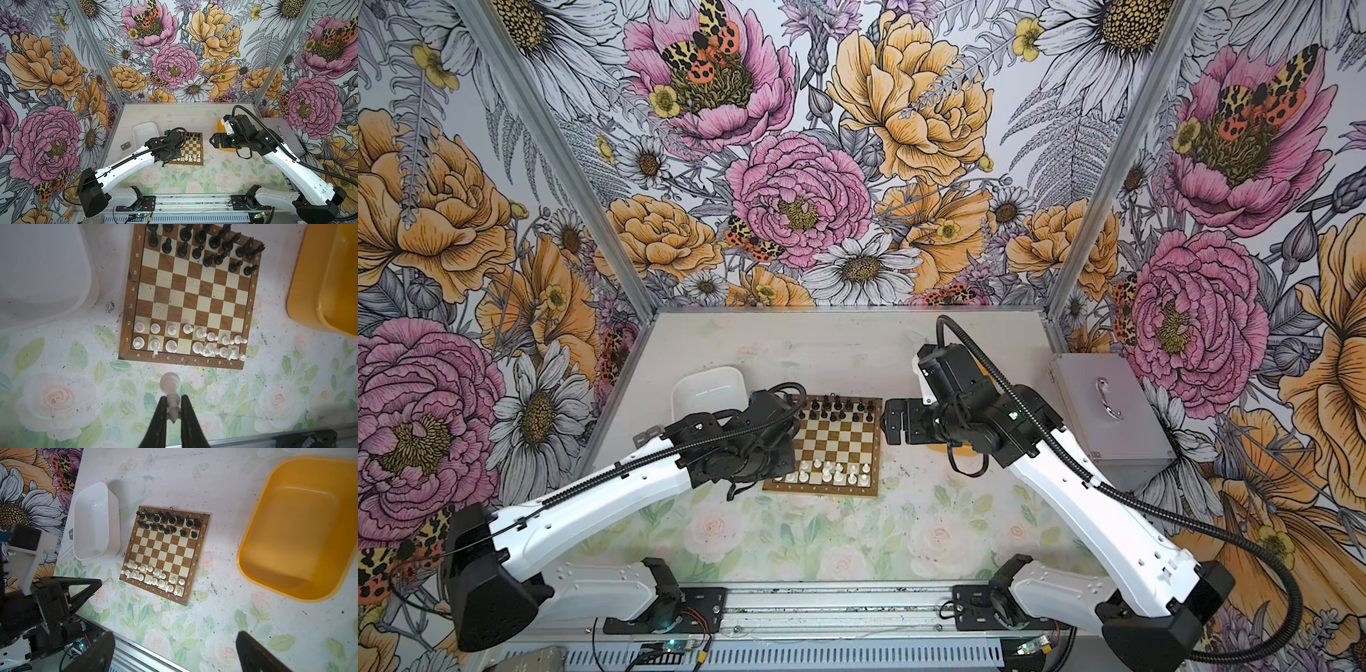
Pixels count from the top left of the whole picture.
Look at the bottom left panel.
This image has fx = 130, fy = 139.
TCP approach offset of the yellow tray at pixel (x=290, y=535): 0.218m.
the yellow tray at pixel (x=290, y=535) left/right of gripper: Right.
